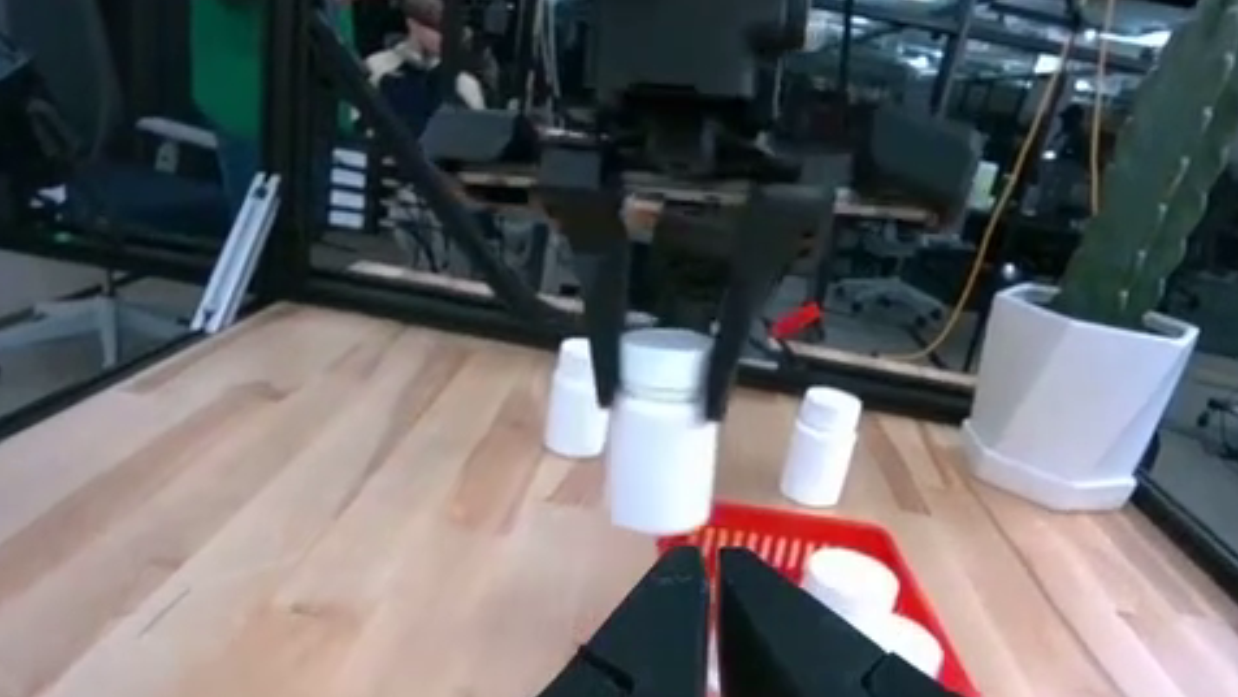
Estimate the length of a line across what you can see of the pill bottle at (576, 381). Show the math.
Actual size ≈ 7.6 cm
Edges: (576, 339), (576, 456)
Apparent size = 456 - 339 = 117 px
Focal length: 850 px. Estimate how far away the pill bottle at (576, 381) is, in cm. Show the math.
Distance from the camera = focal length · actual size / apparent size = 850 · 7.6 / 117 = 55.2 cm
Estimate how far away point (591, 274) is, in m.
0.287
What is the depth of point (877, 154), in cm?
26.9
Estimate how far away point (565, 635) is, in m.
0.382
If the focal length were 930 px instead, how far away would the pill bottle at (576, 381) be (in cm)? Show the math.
Distance from the camera = focal length · actual size / apparent size = 930 · 7.6 / 117 = 60.4 cm
